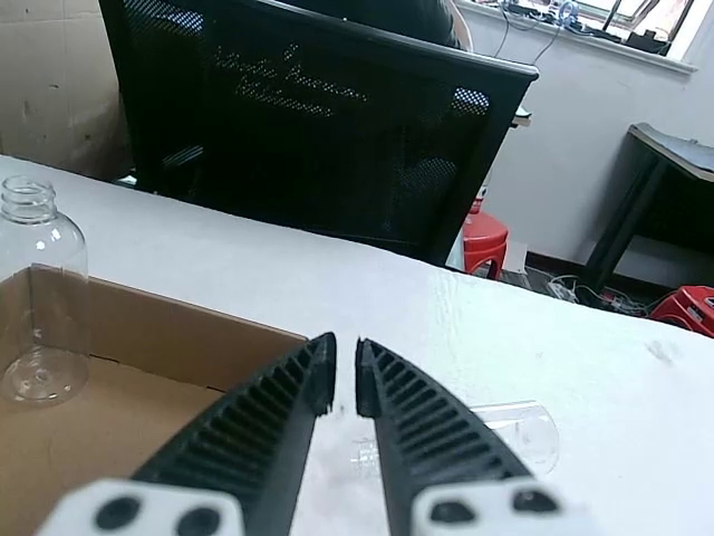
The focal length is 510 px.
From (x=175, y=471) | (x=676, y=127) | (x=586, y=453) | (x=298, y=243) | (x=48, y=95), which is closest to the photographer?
(x=175, y=471)

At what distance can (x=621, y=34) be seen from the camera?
1.670m

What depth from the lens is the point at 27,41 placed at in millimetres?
934

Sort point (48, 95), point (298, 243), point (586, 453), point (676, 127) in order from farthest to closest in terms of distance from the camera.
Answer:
point (676, 127), point (48, 95), point (298, 243), point (586, 453)

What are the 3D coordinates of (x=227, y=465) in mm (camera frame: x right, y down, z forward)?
(-21, 34, 85)

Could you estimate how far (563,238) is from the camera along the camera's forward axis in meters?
1.915

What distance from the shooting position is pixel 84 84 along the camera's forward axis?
112.5cm

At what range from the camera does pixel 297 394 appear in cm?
10.6

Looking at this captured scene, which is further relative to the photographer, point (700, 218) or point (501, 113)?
point (700, 218)

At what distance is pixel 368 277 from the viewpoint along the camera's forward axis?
1.427 ft

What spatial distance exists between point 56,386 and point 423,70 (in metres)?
0.410

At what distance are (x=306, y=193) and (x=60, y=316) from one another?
388 millimetres

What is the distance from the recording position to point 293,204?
622 mm

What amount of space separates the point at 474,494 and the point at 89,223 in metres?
0.430

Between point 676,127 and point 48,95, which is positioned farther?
point 676,127

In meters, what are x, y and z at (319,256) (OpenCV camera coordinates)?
(-0.027, -0.005, 0.452)

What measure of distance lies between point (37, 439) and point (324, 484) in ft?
0.465

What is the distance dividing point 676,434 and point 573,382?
6.8 centimetres

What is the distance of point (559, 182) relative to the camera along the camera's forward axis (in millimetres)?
1817

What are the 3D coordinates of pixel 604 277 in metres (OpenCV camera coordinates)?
(0.902, 0.055, 1.805)

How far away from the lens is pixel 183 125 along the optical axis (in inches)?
23.21

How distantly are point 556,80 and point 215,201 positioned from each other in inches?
56.13

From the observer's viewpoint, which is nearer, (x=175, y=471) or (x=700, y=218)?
(x=175, y=471)
